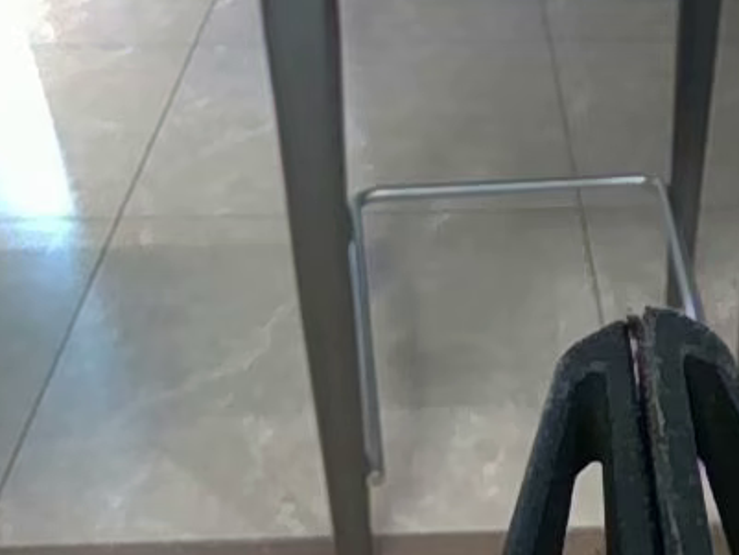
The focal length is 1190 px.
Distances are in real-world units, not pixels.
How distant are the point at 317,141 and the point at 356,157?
3.132ft

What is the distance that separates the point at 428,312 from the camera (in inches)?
56.70

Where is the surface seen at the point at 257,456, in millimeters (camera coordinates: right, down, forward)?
(-110, 185, 1237)

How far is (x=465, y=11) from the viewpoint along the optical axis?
2.267 meters

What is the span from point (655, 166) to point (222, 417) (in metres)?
0.776

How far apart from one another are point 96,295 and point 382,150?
501 millimetres

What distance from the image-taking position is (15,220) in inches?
66.50

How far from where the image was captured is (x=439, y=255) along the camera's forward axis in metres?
1.547

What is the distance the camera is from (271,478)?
120.7cm

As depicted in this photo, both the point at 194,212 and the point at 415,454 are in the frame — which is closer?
the point at 415,454

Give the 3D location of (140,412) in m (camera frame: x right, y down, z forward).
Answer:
(-0.238, 0.146, 1.313)

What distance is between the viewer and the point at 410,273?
1.516 m

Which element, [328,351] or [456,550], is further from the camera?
[456,550]

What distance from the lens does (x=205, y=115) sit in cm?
194.5

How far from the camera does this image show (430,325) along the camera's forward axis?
1417 mm

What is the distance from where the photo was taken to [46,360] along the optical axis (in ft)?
4.613

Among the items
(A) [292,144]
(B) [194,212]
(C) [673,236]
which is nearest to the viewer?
(A) [292,144]

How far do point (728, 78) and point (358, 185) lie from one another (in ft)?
2.244

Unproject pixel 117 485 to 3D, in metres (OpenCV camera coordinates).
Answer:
(-0.245, 0.209, 1.216)

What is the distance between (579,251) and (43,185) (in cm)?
76.5

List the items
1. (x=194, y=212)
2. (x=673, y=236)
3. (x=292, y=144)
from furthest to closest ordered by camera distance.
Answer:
1. (x=194, y=212)
2. (x=673, y=236)
3. (x=292, y=144)

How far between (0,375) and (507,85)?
972 mm
